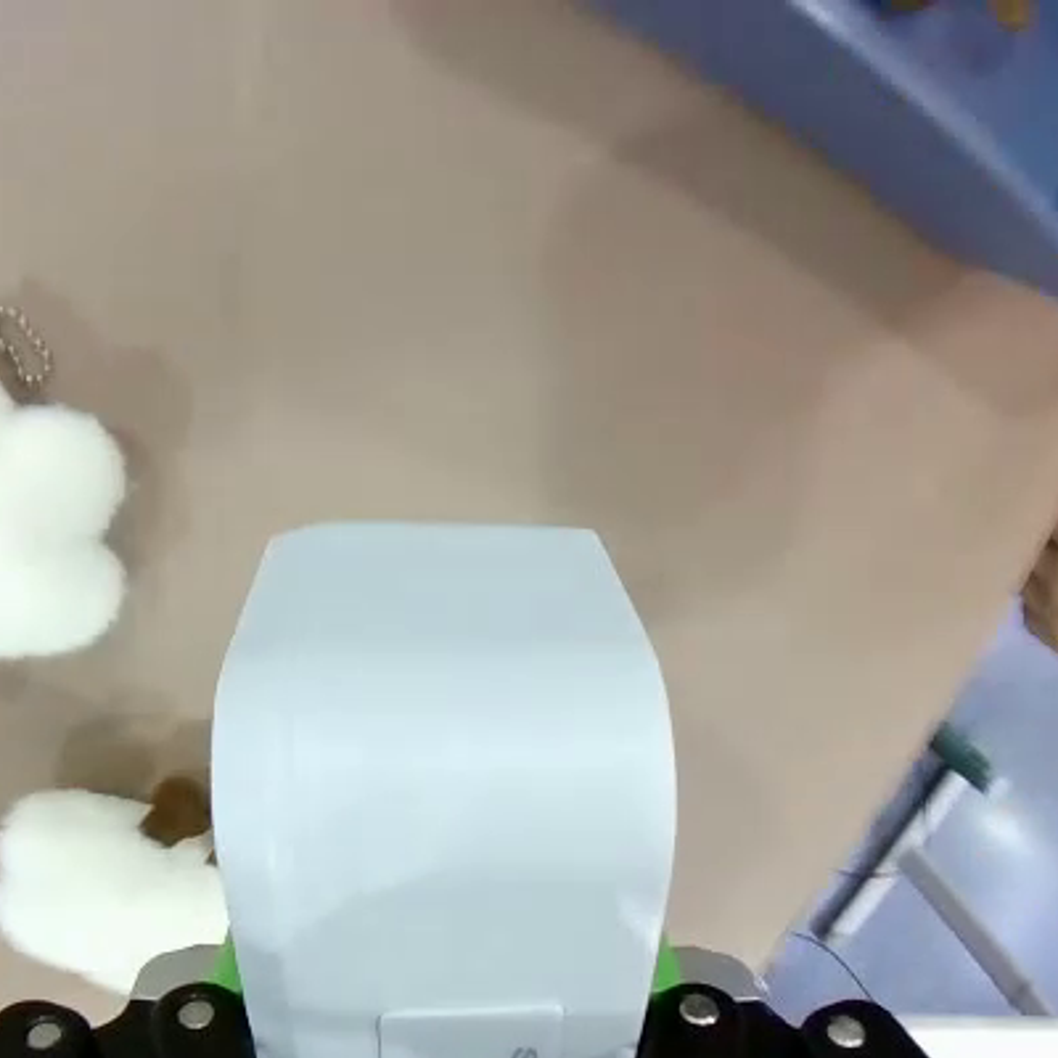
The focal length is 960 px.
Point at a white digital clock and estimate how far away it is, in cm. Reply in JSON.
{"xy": [443, 768], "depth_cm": 8.5}
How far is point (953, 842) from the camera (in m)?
1.707
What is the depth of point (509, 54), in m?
0.211
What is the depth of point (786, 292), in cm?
25.5
